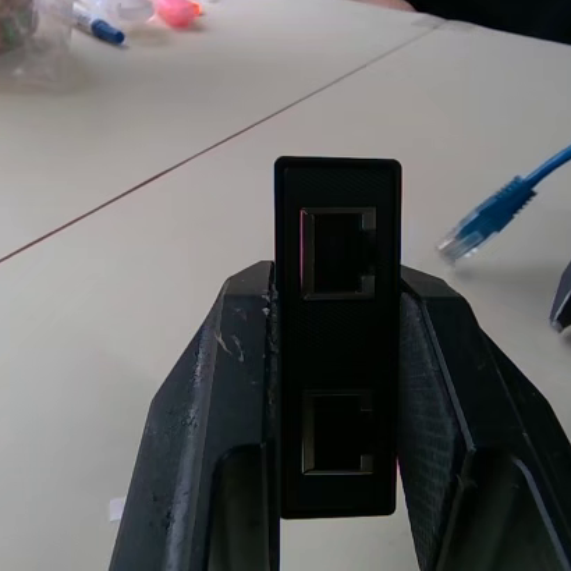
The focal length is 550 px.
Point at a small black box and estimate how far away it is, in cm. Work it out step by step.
Location: (339, 321)
Opposite edges: (337, 158), (337, 517)
Apparent span = 517 - 158 = 359 px
Real span ≈ 5.3 cm
Distance = focal length × real span / apparent span = 550 × 5.3 / 359 = 8.1 cm
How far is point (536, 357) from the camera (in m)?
0.195
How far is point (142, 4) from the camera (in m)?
0.479
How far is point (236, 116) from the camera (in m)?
0.362
